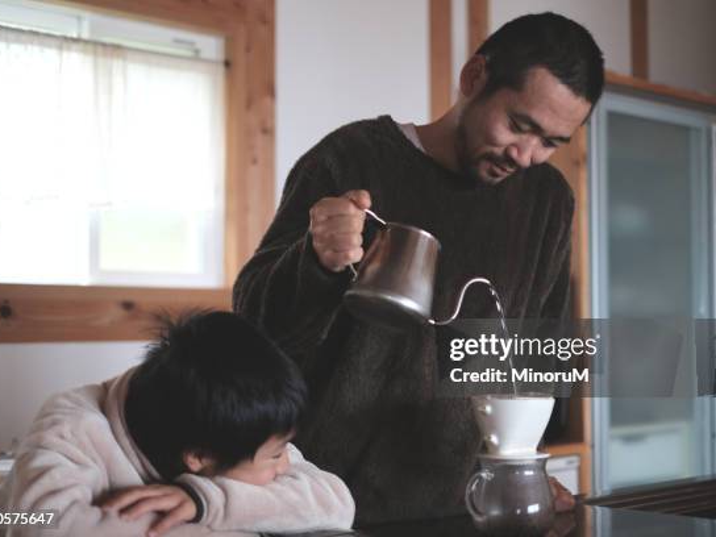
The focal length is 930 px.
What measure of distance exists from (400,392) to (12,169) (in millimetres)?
1675

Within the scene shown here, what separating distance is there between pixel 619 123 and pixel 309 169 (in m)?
2.49

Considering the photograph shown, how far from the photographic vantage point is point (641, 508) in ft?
4.04

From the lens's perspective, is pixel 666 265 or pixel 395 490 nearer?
pixel 395 490

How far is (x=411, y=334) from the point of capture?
137 cm

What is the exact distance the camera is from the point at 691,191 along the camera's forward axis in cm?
378

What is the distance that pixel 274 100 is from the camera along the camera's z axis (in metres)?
2.98

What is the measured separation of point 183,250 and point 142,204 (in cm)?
20

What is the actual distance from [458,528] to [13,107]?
2.01 m

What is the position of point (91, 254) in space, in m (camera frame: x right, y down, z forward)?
(-0.79, -0.04, 2.75)

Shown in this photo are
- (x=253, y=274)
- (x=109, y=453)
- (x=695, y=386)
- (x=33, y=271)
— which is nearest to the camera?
(x=109, y=453)

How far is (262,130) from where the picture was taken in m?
2.93

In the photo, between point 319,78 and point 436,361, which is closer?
point 436,361

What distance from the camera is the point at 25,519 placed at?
90cm

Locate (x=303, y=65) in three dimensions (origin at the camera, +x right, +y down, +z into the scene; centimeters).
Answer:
(-18, -67, 306)

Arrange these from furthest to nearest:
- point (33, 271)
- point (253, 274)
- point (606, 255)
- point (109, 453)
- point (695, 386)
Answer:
point (606, 255) > point (33, 271) > point (695, 386) > point (253, 274) > point (109, 453)

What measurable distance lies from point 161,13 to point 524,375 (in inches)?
67.1

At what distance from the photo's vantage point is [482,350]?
4.71 feet

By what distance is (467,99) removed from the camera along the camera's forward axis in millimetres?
1412

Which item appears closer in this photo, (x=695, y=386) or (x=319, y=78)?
(x=695, y=386)

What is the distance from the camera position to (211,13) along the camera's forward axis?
9.34 ft

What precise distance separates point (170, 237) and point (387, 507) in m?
1.74

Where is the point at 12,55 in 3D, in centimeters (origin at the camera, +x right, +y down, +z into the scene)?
(-96, -59, 260)
